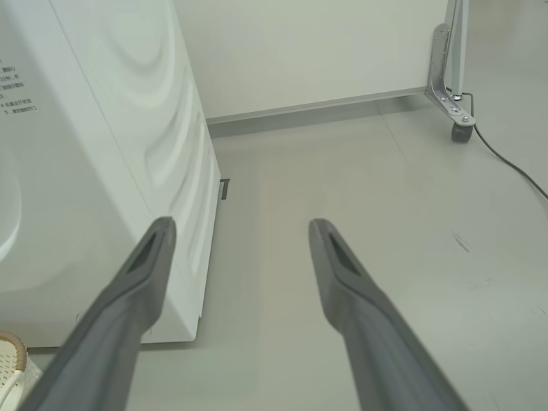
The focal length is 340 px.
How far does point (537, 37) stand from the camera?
135.7 centimetres

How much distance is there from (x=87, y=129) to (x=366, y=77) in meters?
0.781

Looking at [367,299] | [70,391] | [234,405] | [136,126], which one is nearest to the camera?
[70,391]

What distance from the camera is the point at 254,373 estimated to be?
49.9 cm

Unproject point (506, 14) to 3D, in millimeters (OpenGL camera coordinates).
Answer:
(985, 813, -1614)

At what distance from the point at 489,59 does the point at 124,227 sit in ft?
4.475

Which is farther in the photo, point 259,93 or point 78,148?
point 259,93

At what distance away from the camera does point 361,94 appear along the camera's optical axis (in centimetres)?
94.5

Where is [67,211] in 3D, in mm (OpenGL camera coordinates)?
(-211, -5, -327)

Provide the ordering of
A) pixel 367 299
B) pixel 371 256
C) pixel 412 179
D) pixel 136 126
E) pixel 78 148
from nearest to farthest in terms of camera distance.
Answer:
pixel 367 299 < pixel 78 148 < pixel 136 126 < pixel 371 256 < pixel 412 179

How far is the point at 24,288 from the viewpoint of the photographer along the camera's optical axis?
1.324ft

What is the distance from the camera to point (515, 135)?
0.898 m

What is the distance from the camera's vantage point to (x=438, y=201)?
74.9 centimetres

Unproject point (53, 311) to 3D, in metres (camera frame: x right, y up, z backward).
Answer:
(-0.310, -0.148, -0.439)

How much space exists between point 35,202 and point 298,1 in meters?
0.709

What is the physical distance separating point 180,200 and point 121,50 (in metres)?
0.218

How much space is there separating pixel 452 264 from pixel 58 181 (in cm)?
60.9

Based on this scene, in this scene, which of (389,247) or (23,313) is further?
(389,247)

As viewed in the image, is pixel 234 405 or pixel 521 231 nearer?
pixel 234 405

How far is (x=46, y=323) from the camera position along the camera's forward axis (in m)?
0.460

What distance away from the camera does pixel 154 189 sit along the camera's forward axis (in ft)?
1.370

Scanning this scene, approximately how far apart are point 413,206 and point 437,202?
48 millimetres

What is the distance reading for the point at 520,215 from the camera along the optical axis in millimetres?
695
